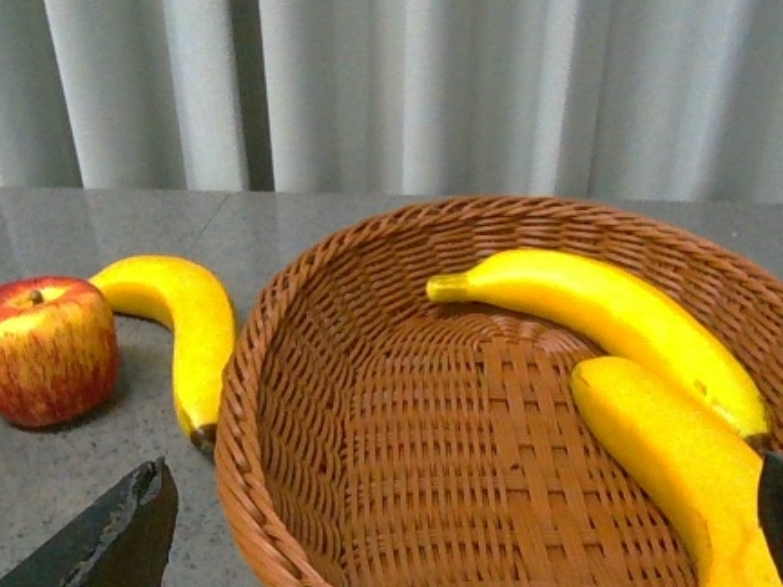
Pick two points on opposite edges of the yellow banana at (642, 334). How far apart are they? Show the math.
Real span ~ 16.0 cm
Endpoints: (479, 263), (754, 384)
Span in pixels = sqrt((754 - 479)**2 + (384 - 263)**2) = 300 px
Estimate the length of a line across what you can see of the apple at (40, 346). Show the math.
Real span ~ 7.5 cm
Endpoints: (31, 277), (52, 424)
Span in pixels = sqrt((52 - 31)**2 + (424 - 277)**2) = 148 px
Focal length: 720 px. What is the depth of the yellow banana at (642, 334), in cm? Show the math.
Distance from the camera = focal length * real span / span in pixels = 720 * 16.0 / 300 = 38.4 cm
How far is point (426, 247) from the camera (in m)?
0.424
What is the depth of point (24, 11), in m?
0.601
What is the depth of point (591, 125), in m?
0.628
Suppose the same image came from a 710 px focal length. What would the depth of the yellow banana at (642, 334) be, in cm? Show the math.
Distance from the camera = focal length * real span / span in pixels = 710 * 16.0 / 300 = 37.9 cm
